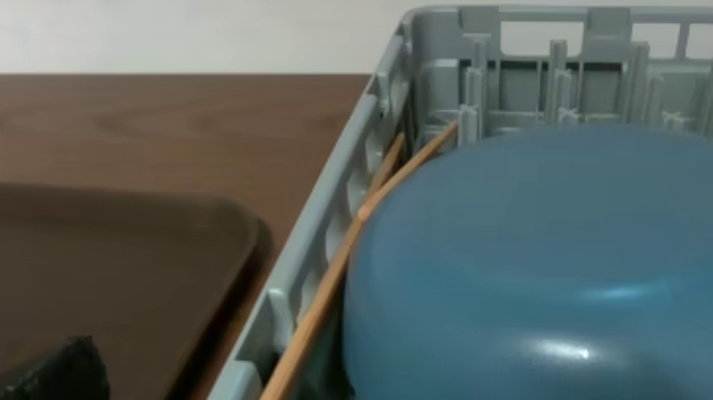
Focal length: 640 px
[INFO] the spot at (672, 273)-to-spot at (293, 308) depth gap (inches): 1.5
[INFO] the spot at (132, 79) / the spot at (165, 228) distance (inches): 11.1
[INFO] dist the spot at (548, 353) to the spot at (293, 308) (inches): 3.5
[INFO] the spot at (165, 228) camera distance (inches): 17.0
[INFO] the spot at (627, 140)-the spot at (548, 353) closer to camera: spot at (548, 353)
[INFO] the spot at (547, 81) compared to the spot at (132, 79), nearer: spot at (547, 81)
